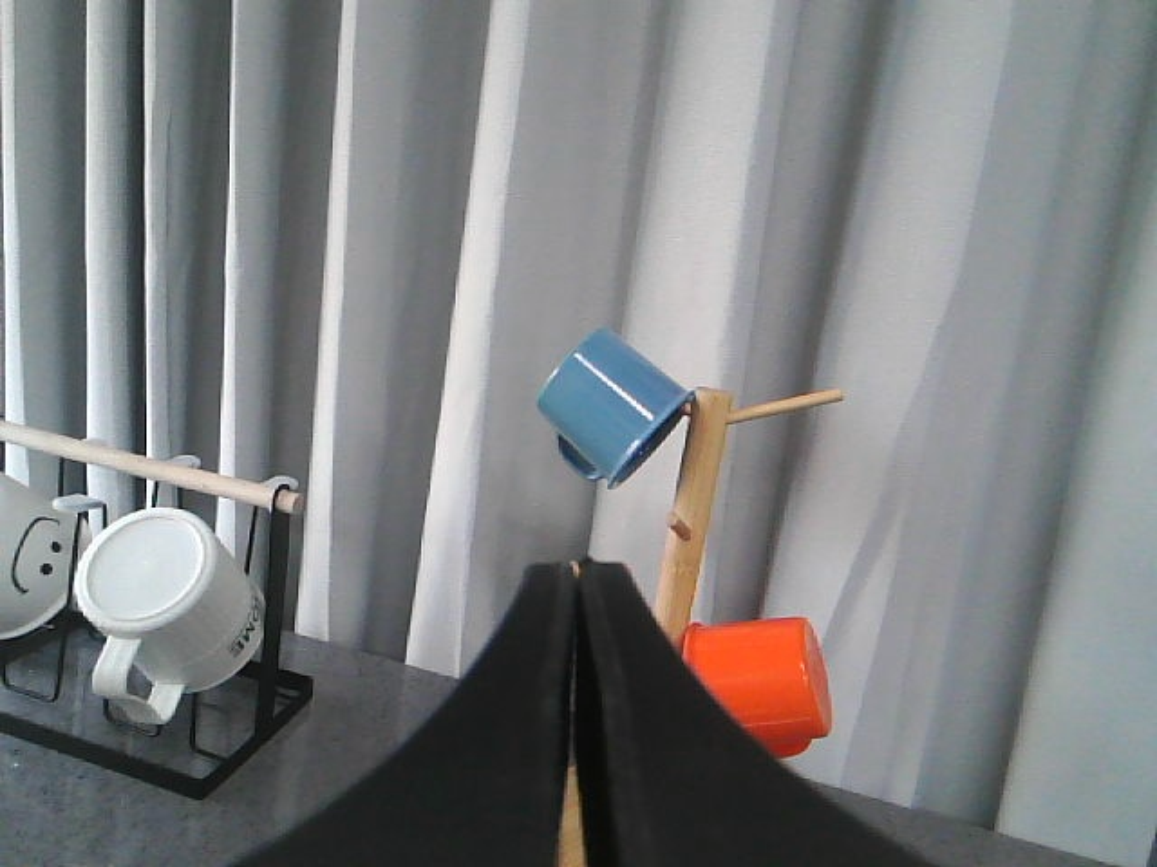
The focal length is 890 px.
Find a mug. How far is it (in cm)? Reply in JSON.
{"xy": [178, 609], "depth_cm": 49.4}
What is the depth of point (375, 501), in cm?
73.2
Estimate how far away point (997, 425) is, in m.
0.58
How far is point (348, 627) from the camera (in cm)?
74.6
